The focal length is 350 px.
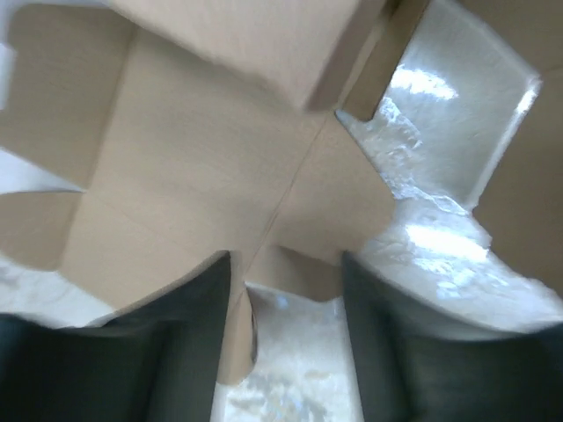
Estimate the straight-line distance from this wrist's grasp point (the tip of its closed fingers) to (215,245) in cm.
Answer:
5.3

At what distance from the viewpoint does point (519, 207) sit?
153mm

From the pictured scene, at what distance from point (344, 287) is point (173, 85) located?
0.406ft

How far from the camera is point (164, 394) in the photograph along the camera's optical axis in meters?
0.064

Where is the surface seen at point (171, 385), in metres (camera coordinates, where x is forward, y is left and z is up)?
(0.066, 0.023, -0.033)

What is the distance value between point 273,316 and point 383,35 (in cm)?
14.7

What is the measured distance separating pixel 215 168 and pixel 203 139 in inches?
0.60

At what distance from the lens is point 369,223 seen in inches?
6.58

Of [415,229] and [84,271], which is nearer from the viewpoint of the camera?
[415,229]

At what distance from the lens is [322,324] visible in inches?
7.36

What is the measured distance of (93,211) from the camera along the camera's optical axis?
0.638ft

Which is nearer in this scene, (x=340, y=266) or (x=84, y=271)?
(x=340, y=266)

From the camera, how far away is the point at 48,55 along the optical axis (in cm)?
14.9

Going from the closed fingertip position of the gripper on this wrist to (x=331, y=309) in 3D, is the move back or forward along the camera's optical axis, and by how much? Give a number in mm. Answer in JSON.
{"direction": "forward", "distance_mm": 34}

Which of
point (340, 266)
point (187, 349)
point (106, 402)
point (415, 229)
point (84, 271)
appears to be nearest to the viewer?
point (106, 402)

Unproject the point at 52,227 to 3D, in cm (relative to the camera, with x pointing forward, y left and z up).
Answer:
(20.2, 14.0, -0.6)

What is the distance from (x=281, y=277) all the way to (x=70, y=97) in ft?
0.447

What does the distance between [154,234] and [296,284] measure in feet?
0.271

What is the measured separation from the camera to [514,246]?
158mm

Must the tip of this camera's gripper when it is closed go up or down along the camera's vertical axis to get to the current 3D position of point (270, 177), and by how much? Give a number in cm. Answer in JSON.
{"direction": "up", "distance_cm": 3.7}

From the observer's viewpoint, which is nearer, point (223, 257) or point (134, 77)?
point (223, 257)

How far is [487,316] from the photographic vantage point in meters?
0.169

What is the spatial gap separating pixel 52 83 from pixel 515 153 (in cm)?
20.8

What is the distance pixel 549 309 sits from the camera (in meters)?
0.162

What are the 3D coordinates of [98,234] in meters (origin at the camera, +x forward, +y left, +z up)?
(0.198, 0.110, -0.010)

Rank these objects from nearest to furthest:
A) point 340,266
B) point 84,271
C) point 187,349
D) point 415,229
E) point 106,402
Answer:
point 106,402, point 187,349, point 340,266, point 415,229, point 84,271

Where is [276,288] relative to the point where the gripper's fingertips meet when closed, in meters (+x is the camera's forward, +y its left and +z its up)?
(0.037, 0.005, -0.021)
